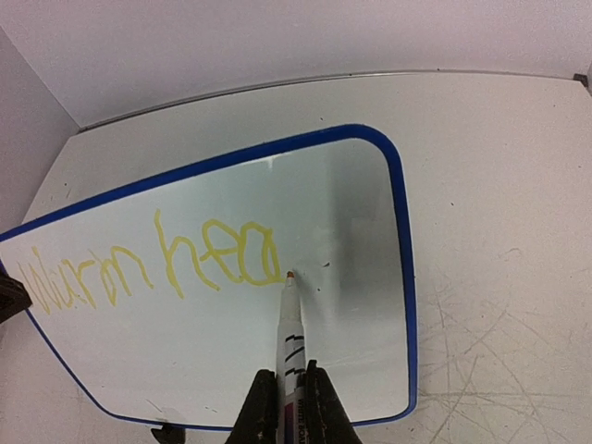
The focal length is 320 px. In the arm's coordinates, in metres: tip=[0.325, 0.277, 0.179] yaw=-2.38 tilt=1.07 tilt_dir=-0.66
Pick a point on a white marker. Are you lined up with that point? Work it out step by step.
White marker: pixel (289, 333)
Going straight down, the gripper lands at: (338, 394)
Offset right in the picture ≈ -0.004 m
Offset up in the picture ≈ 0.018 m
Picture right, in the arm's axes = (cos(yaw), sin(yaw)) = (cos(-2.38), sin(-2.38)) = (-0.724, -0.690)
Picture up, in the arm's axes = (-sin(yaw), cos(yaw)) = (0.690, -0.724)
Move = offset right × picture right + offset up × picture up = -0.004 × (-0.724, -0.690) + 0.018 × (0.690, -0.724) = (0.015, -0.010) m
Target = tip + move = (0.325, 0.277) + (0.015, -0.010) = (0.340, 0.267) m
Distance to move = √(0.015² + (-0.010)²) = 0.018 m
Lined up (within 0.02 m)? 0.018 < 0.02, so yes
